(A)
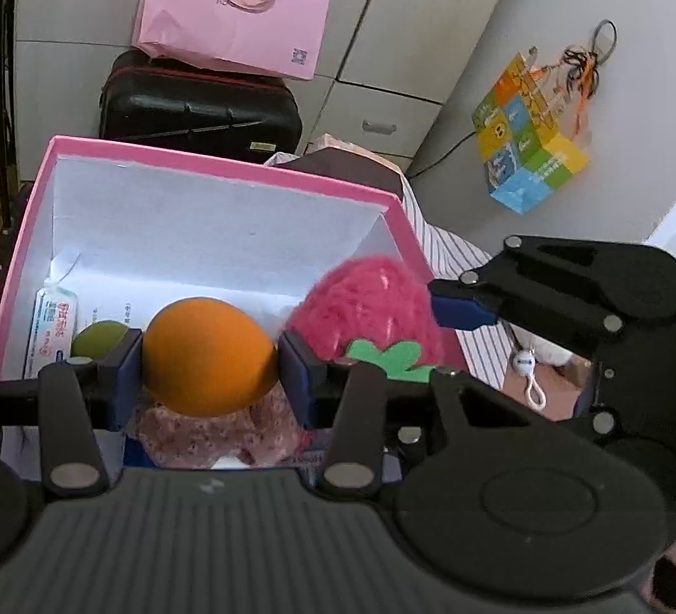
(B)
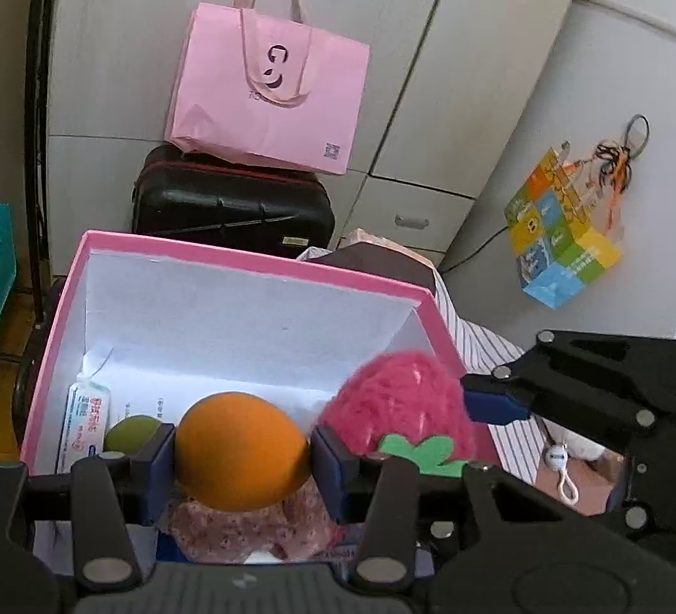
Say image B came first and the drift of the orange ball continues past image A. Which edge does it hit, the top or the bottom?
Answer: The top
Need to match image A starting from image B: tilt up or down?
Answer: Down
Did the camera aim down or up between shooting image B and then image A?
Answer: Down
